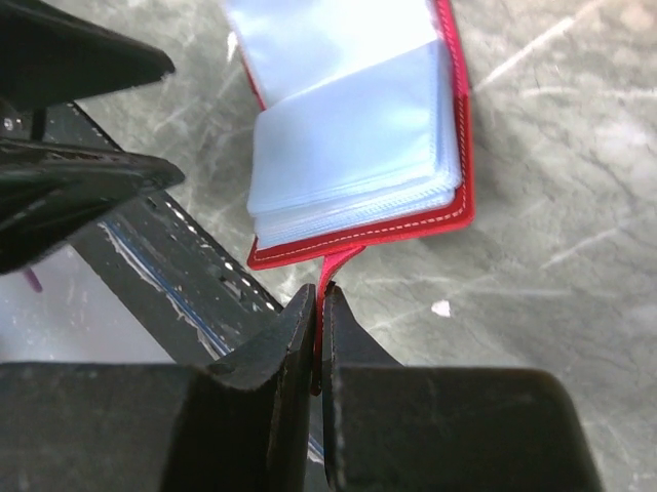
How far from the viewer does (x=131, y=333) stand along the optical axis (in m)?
0.345

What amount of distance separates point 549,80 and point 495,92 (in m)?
0.019

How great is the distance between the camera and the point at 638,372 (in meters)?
0.161

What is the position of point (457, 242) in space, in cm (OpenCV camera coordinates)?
(5.5, -0.1, 18.4)

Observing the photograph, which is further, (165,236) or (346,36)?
(165,236)

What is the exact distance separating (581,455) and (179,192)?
27.5 cm

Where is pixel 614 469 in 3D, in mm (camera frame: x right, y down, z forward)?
(123, 100, 177)

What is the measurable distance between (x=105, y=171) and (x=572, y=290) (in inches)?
7.30

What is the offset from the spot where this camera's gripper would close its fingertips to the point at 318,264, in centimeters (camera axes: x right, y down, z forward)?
(-0.4, -0.7, 7.9)

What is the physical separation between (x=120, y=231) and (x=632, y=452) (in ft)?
1.124

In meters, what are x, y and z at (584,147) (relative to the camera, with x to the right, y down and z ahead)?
(0.093, -0.036, 0.150)

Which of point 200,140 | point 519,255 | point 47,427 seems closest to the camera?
point 47,427

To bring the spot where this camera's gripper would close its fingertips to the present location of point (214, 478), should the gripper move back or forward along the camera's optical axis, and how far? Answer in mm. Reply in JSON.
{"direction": "back", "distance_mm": 111}

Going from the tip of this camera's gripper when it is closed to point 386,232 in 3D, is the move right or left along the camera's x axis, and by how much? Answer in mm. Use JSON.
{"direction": "right", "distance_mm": 24}

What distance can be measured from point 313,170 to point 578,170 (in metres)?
0.103

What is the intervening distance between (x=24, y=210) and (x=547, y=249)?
20.0 cm

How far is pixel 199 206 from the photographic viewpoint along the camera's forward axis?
0.264 metres

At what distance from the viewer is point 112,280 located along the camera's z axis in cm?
33.6

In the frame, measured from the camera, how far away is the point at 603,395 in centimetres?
17.0

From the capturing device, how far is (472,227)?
0.179m

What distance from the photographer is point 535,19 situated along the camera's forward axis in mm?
147

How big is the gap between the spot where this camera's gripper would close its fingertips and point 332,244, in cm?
2.0

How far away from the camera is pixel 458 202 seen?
0.137 meters

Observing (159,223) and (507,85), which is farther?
(159,223)

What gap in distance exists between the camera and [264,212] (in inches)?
7.02

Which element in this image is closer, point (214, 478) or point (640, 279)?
point (214, 478)

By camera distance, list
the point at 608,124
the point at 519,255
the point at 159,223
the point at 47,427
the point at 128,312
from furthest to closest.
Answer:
the point at 128,312, the point at 159,223, the point at 519,255, the point at 608,124, the point at 47,427
